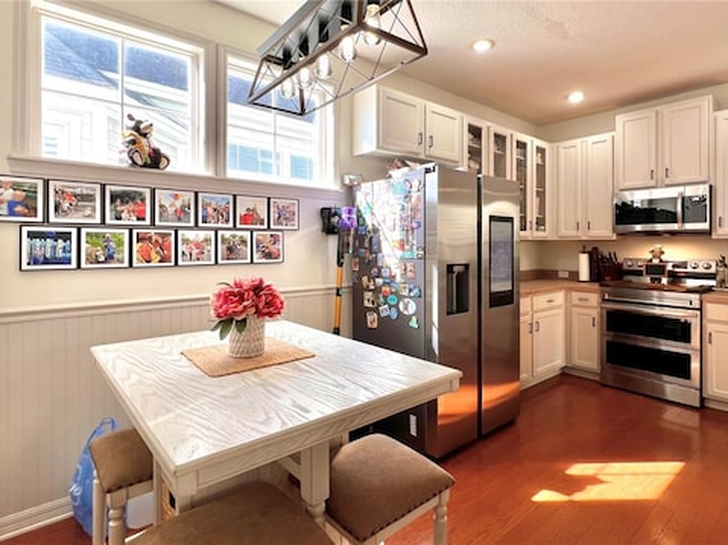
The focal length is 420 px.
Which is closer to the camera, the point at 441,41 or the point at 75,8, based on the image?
the point at 75,8

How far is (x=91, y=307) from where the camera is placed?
222 cm

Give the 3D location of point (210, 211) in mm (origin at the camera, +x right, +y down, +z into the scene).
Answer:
(-880, -354, 2551)

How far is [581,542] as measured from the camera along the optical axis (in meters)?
1.77

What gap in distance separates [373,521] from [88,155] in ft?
7.26

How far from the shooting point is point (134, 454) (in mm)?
1548

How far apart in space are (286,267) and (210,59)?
1.31 metres

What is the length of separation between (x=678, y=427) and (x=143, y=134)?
3889mm

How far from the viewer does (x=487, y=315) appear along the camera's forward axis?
9.14 feet

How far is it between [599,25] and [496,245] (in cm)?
154

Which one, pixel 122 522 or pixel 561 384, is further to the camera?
pixel 561 384

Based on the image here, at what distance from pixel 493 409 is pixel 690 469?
1151mm

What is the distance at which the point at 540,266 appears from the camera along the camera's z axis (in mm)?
4802

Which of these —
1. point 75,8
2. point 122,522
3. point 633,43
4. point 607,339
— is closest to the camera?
point 122,522

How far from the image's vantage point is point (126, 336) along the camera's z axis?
232 cm

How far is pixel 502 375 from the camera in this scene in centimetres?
289

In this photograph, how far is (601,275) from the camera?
408cm

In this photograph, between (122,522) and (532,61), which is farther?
(532,61)

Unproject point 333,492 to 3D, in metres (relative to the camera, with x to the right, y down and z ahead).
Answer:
(-0.09, 0.66, 1.28)

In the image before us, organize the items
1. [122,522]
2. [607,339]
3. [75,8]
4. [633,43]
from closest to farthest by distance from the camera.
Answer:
[122,522]
[75,8]
[633,43]
[607,339]

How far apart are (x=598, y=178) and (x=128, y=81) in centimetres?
390

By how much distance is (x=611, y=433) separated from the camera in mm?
2792

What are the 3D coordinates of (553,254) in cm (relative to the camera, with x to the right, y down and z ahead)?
(220, -21, 472)
